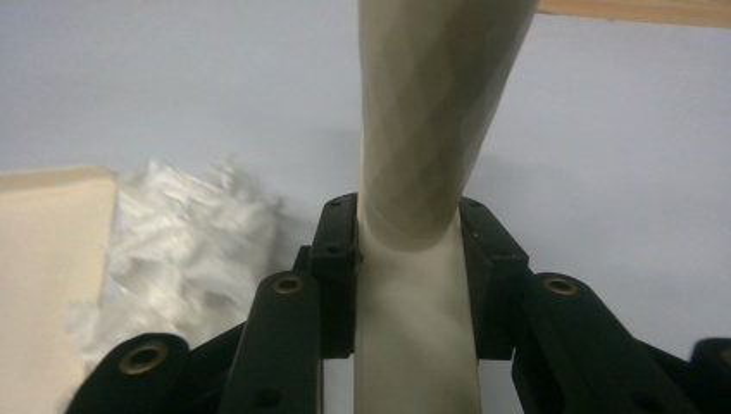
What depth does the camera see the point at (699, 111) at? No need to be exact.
24 cm

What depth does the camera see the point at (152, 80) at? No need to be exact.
30 cm

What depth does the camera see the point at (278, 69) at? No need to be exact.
29 cm

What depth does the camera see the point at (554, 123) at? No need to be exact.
24 cm

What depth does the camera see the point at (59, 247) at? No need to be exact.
22 cm

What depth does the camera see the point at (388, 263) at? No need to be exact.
9 cm

